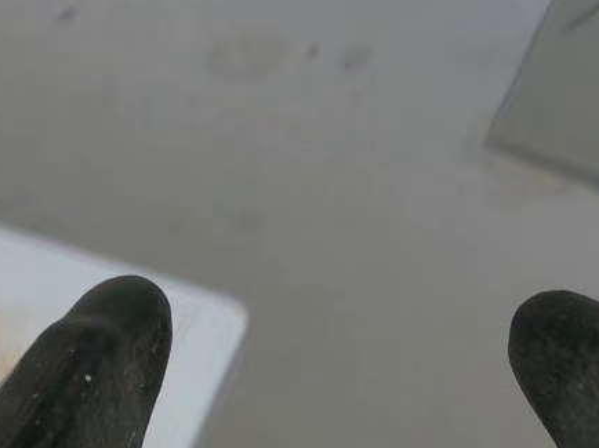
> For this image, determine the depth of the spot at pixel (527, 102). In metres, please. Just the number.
0.525
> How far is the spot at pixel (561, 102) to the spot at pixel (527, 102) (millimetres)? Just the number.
29
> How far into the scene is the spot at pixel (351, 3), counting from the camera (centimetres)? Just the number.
51.5
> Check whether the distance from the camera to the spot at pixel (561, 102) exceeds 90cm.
no
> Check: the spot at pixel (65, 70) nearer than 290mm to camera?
no
